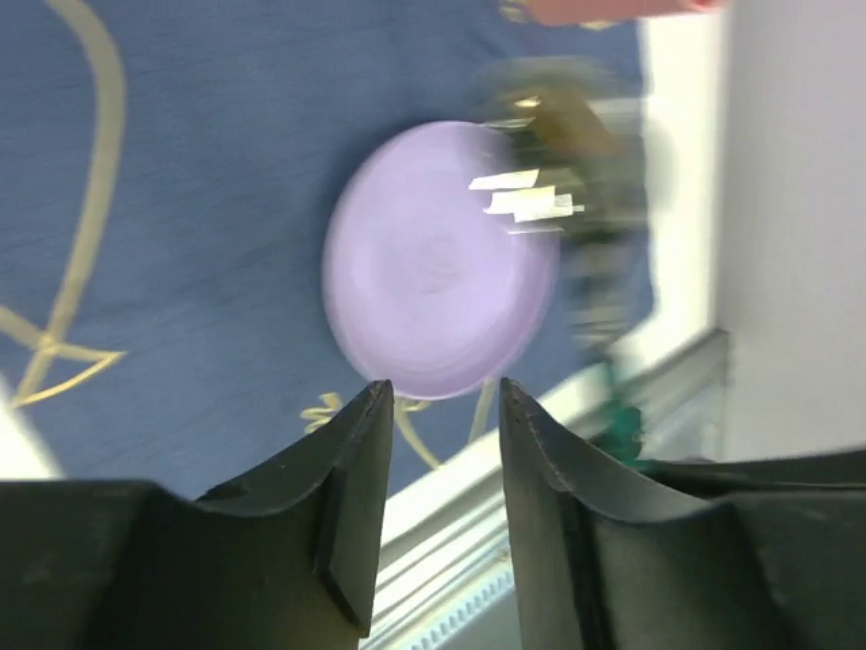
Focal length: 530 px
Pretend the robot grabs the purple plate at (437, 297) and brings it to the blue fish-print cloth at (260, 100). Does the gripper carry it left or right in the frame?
left
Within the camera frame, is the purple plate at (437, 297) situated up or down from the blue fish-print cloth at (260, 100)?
down
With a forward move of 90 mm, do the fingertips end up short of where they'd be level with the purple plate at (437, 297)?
yep
